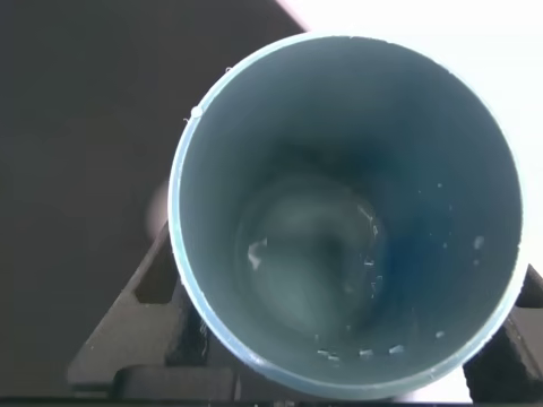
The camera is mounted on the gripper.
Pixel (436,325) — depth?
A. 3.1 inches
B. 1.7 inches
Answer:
A
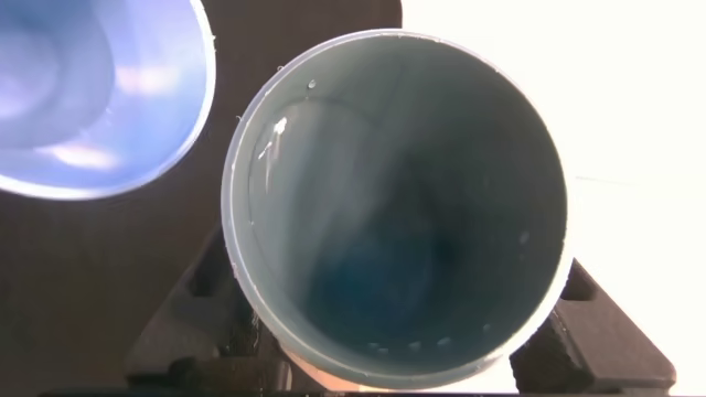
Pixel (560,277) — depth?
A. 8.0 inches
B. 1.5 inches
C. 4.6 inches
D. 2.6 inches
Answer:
D
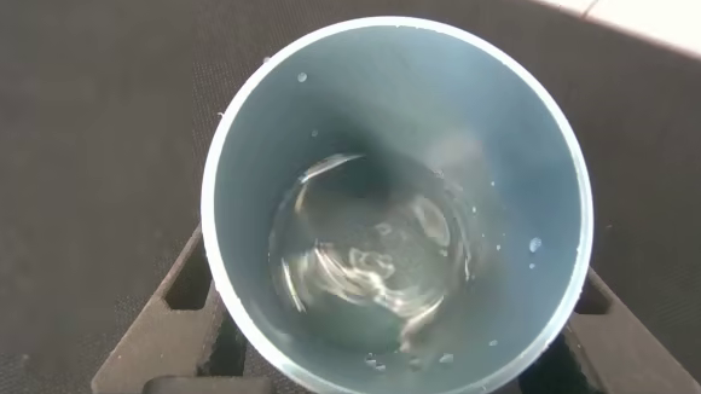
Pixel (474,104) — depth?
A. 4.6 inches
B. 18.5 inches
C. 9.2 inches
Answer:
A
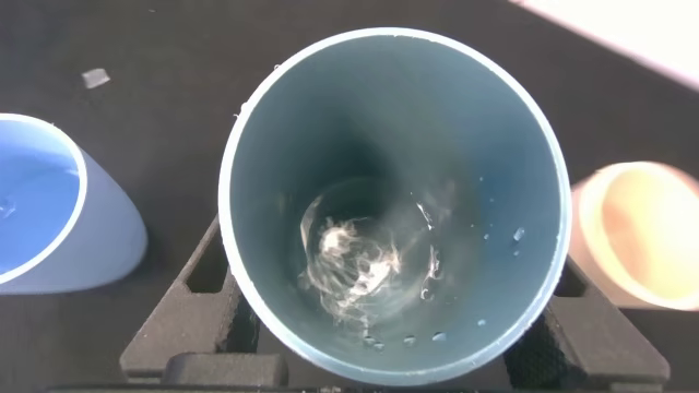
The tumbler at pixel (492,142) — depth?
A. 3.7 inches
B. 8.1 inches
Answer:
A
